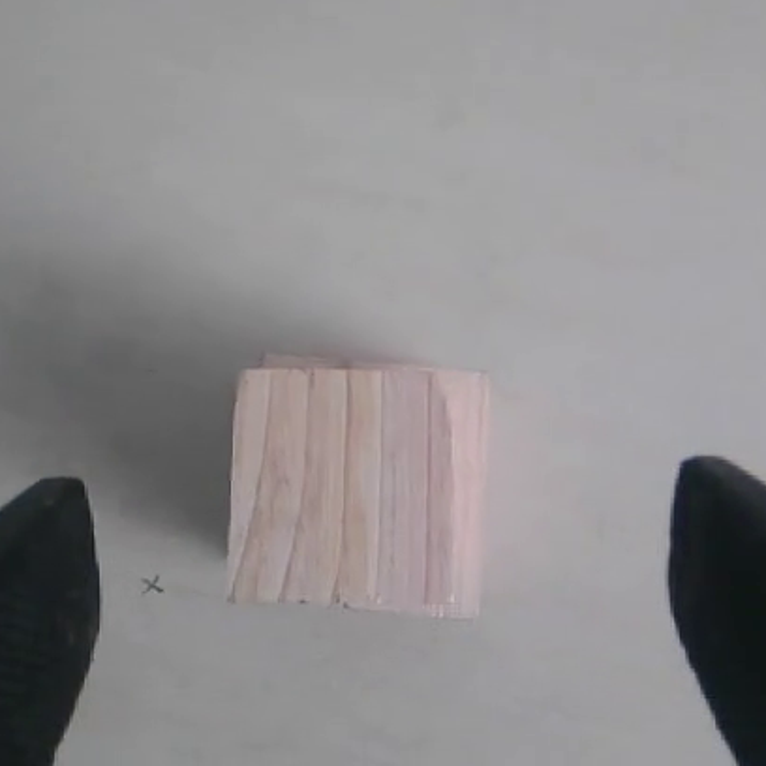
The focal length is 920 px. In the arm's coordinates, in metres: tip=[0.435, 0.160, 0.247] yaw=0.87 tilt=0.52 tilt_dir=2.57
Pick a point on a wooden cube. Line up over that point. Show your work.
Wooden cube: pixel (359, 460)
Spot straight below the gripper: (397, 484)
Offset right in the picture ~ -0.010 m
Offset up in the picture ~ 0.006 m
Picture right, in the arm's axes = (cos(yaw), sin(yaw)) = (cos(0.87), sin(0.87)) = (0.645, 0.764)
Picture up, in the arm's axes = (-sin(yaw), cos(yaw)) = (-0.764, 0.645)
Move = offset right * picture right + offset up * picture up = -0.010 * (0.645, 0.764) + 0.006 * (-0.764, 0.645) = (-0.011, -0.004) m
Goal = tip + move = (0.435, 0.160) + (-0.011, -0.004) = (0.424, 0.156) m
Length of the move = sqrt((-0.011)**2 + (-0.004)**2) = 0.012 m
Lined up before moving (within 0.02 m)? 0.012 < 0.02, so yes
